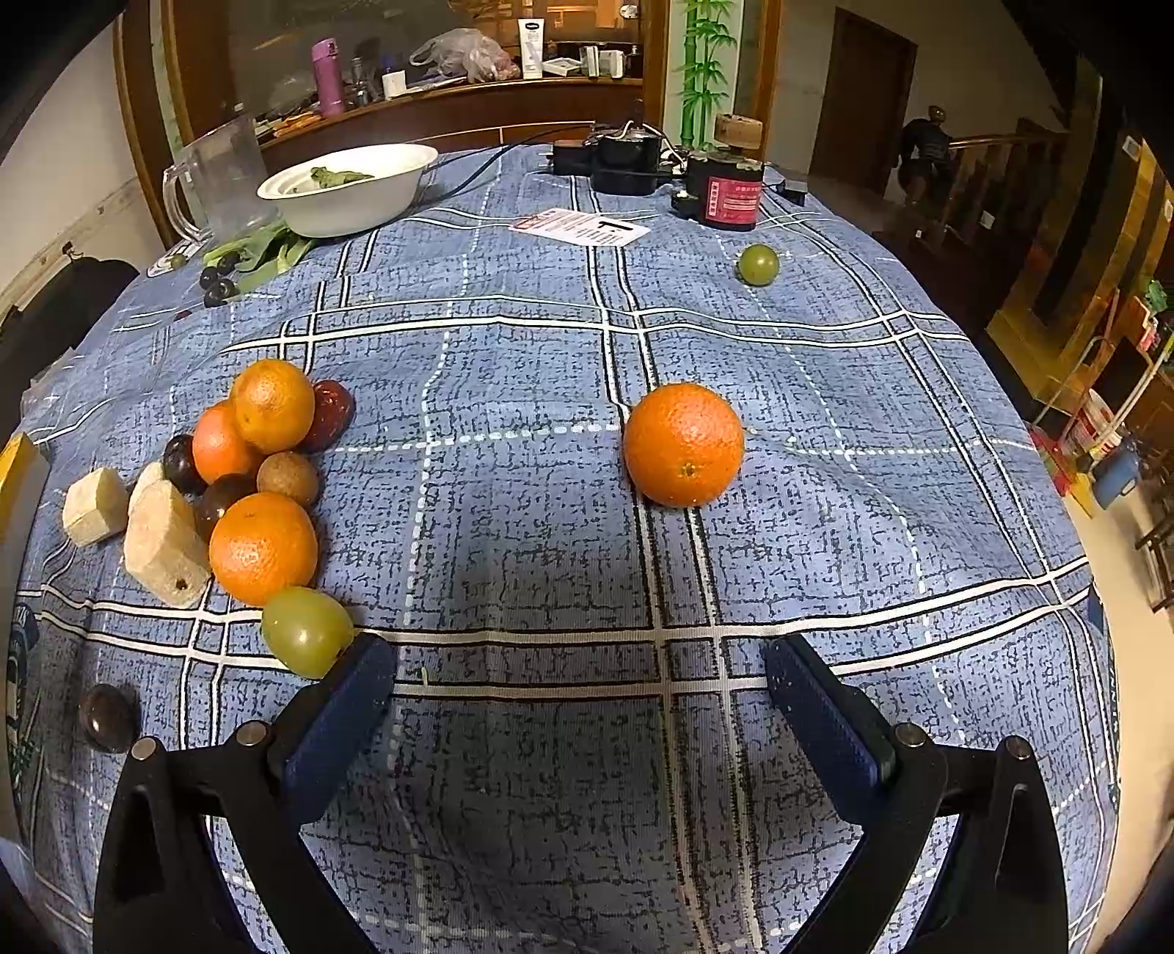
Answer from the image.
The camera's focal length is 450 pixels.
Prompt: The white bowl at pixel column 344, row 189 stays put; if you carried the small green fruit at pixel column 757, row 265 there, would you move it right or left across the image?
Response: left

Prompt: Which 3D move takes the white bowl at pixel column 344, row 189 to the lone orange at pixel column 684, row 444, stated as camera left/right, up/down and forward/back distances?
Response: 189 mm right; 201 mm down; 105 mm back

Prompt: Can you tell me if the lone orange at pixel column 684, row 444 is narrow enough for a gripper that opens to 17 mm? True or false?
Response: false

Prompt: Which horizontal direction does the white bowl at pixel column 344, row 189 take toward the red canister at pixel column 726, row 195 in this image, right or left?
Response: right

